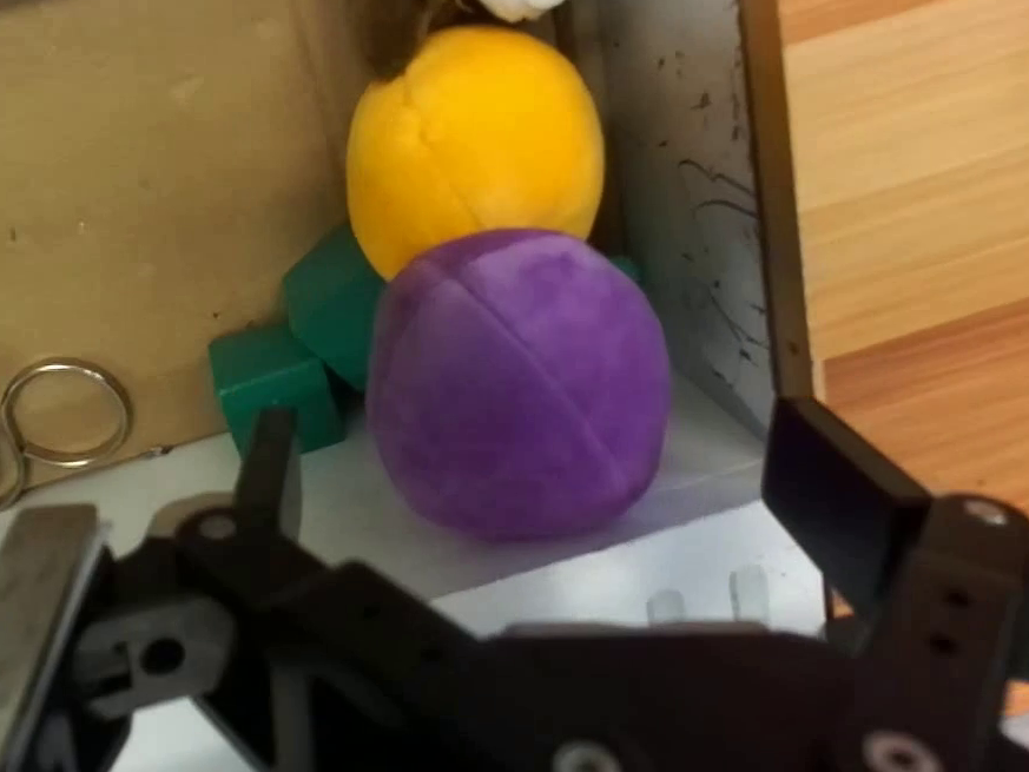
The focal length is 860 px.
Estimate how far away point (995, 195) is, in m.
0.172
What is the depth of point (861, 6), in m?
0.156
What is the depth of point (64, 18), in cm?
22.4
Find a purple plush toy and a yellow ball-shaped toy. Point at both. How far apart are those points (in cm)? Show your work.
Purple plush toy: pixel (520, 357), depth ~ 16.6 cm
Yellow ball-shaped toy: pixel (477, 151), depth ~ 19.8 cm
Difference across the image ~ 4.7 cm
Depth difference = 19.8 - 16.6 = 3.2 cm
Total distance = sqrt(difference across the image**2 + depth difference**2) = sqrt(4.7**2 + 3.2**2) = 5.7 cm
